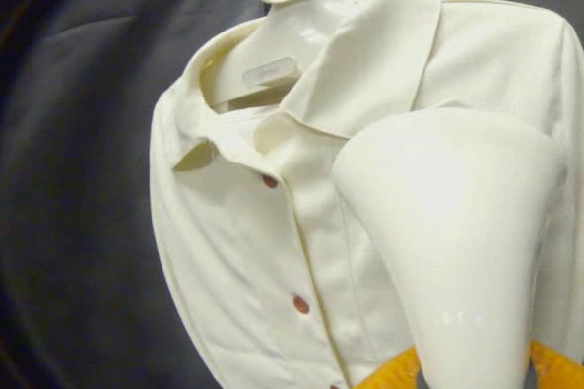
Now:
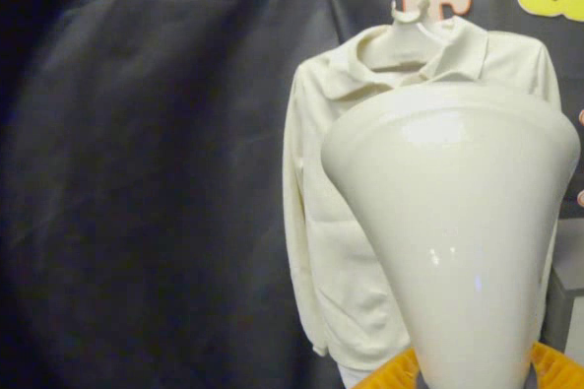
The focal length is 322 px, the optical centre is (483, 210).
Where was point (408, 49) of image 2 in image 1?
[277, 55]
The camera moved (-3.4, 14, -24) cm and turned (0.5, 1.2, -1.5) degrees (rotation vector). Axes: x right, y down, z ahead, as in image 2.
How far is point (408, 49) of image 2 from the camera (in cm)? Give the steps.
Match in image 1: (277, 55)
Lens distortion: too large to triangulate
Depth ≈ 40.2 cm
